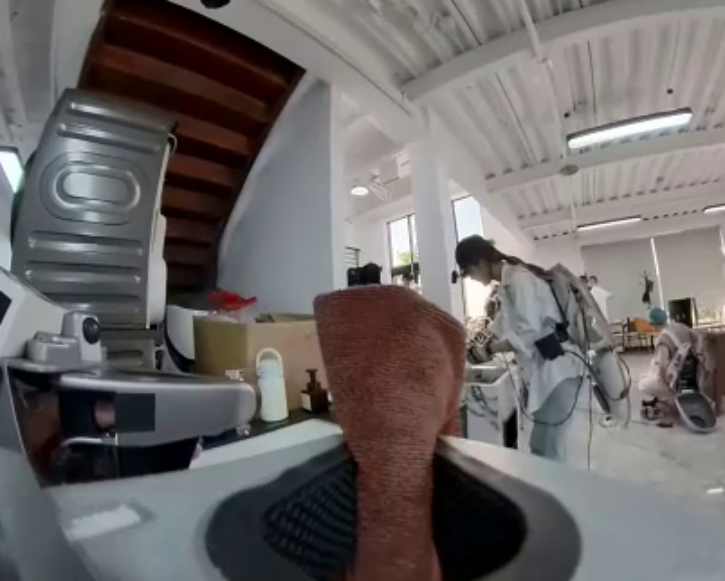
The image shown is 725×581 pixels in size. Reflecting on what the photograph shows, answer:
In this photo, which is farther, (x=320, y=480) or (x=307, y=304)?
(x=307, y=304)

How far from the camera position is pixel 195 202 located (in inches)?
79.83

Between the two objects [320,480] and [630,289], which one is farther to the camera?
[630,289]

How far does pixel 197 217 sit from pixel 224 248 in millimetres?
509

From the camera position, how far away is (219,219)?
88.01 inches

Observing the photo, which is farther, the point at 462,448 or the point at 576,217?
the point at 576,217

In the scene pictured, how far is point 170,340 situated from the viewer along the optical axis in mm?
1520

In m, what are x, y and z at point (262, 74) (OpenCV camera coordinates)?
(-0.683, -1.406, 1.501)

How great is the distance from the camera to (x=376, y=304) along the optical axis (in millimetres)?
101

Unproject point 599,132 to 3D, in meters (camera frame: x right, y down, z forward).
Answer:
(1.992, -1.405, 1.653)

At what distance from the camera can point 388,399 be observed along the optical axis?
8.3 centimetres

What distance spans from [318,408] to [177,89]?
6.456 feet

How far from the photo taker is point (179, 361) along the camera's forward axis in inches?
57.13

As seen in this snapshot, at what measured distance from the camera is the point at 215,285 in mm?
2717

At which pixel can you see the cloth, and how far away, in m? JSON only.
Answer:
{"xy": [386, 390], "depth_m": 0.085}

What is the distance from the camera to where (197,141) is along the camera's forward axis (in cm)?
164.8

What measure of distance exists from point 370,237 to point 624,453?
397.6 centimetres

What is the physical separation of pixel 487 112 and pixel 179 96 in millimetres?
2519
